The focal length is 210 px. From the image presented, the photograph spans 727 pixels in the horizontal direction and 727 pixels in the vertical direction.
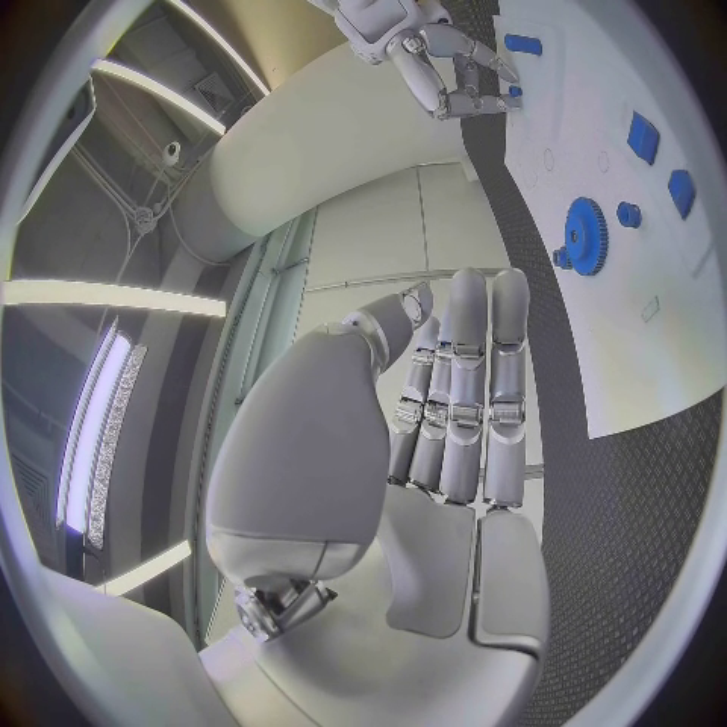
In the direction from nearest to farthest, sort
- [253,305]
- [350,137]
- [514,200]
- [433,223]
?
1. [514,200]
2. [350,137]
3. [433,223]
4. [253,305]

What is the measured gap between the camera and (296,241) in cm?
227.6

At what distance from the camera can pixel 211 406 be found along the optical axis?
4.895 ft

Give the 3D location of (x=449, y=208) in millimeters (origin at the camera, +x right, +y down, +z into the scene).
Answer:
(586, -905, 1244)

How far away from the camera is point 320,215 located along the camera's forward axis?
1.60m

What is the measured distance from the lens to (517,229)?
0.25m

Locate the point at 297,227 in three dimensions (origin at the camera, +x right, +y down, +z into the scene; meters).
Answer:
(-0.899, -1.427, 2.350)

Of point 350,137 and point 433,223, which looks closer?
point 350,137

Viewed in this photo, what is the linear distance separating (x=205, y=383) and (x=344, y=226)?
5.005 feet

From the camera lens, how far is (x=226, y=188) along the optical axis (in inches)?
44.45

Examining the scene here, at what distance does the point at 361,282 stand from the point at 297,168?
0.78m

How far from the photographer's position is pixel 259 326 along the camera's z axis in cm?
205.7

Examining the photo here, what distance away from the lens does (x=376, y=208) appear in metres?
1.43

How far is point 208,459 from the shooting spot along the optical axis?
1379 mm

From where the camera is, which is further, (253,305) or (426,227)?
(253,305)

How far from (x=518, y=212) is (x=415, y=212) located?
1.29 meters

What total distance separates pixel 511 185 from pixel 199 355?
87.19 inches

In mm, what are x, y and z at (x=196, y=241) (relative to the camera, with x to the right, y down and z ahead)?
(-1657, -965, 1458)

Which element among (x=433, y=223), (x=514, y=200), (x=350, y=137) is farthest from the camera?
(x=433, y=223)

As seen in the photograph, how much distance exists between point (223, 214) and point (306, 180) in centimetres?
79.0

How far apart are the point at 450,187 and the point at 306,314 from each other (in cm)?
134.8

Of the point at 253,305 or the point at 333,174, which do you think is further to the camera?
the point at 253,305

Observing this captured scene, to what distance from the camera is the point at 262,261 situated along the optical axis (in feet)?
6.80
